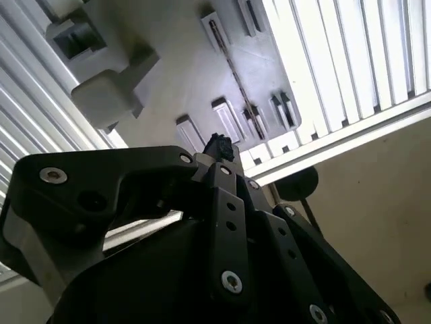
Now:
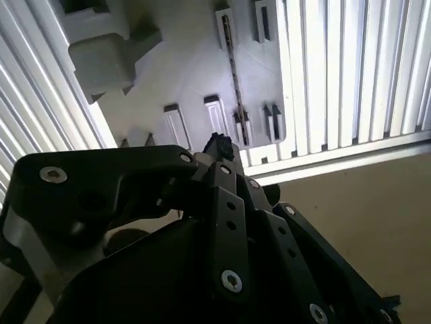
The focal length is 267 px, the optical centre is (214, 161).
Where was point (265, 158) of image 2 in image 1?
[286, 146]
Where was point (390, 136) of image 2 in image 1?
[416, 95]
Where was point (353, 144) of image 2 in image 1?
[375, 112]
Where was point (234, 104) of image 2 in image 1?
[241, 101]
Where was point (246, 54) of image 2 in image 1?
[241, 51]
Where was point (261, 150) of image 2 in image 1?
[280, 140]
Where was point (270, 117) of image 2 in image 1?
[279, 106]
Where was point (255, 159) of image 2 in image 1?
[276, 150]
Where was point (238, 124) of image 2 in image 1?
[249, 120]
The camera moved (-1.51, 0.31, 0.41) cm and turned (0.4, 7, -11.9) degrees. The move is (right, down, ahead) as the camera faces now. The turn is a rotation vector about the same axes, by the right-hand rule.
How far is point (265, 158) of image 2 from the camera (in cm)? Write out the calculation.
In image 1: (286, 146)
Lens distortion: small
With the camera's turn undone = (286, 146) rotated by (-0.4, -7, 11.9) degrees = (253, 160)
Shift in x = 253 − 265 = -12 px
Pixels from centre = 253 − 214 = 39 px
Depth = (focal length × move right − pixels from centre × move ahead) ÷ shift = (267 × (-1.51) − 39 × 0.41) ÷ (-12) = (-403.17 − 15.99) ÷ (-12) = -419.16 ÷ (-12) = 34.9 cm
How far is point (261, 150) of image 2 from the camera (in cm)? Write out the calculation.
In image 1: (280, 140)
Lens distortion: small
With the camera's turn undone = (280, 140) rotated by (-0.4, -7, 11.9) degrees = (249, 153)
Shift in x = 249 − 261 = -12 px
Pixels from centre = 249 − 214 = 35 px
Depth = (focal length × move right − pixels from centre × move ahead) ÷ shift = (267 × (-1.51) − 35 × 0.41) ÷ (-12) = (-403.17 − 14.35) ÷ (-12) = -417.52 ÷ (-12) = 34.8 cm
